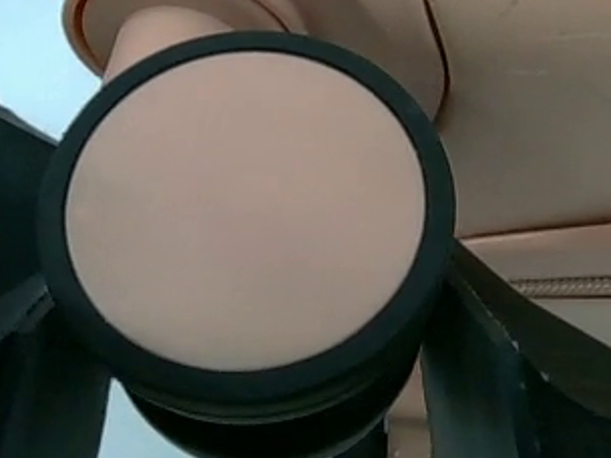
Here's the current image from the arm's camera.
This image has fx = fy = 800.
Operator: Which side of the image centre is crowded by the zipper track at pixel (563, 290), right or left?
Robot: right
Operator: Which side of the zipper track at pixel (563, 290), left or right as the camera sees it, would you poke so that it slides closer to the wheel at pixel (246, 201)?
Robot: right
